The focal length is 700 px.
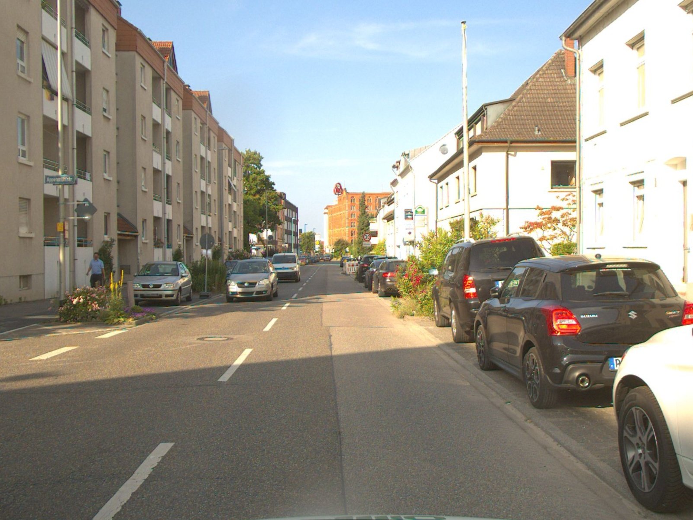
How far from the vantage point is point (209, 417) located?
653 cm

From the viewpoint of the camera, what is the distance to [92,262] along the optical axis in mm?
26835

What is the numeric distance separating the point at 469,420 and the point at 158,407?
306 cm

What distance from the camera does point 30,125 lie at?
24.5 m

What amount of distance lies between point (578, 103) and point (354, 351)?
13.1m

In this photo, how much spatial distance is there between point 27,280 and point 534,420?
72.3 ft

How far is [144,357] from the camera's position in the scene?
35.0ft

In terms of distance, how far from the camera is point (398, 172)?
73601 millimetres

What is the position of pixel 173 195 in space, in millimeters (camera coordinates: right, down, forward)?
(-11648, -4148, 47165)

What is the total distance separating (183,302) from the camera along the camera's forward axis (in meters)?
24.4

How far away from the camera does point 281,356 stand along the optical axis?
35.4 ft

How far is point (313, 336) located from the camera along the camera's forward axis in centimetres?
1335

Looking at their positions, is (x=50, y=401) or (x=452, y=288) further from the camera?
(x=452, y=288)

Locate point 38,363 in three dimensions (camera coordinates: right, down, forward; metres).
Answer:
(-4.50, 1.44, 10.29)

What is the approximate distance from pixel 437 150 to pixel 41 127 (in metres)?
40.8

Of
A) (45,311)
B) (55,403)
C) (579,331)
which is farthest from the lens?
(45,311)

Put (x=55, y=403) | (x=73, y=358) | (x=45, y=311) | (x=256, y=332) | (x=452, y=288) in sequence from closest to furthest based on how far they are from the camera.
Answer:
(x=55, y=403), (x=73, y=358), (x=452, y=288), (x=256, y=332), (x=45, y=311)

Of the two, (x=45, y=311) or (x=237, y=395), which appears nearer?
(x=237, y=395)

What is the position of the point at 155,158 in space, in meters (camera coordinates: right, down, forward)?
(-11.51, -5.83, 42.28)

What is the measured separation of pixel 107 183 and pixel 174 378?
26.2 m

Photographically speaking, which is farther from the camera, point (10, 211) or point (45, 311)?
point (10, 211)

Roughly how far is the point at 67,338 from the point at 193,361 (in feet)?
15.7

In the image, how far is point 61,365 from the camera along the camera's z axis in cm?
1015
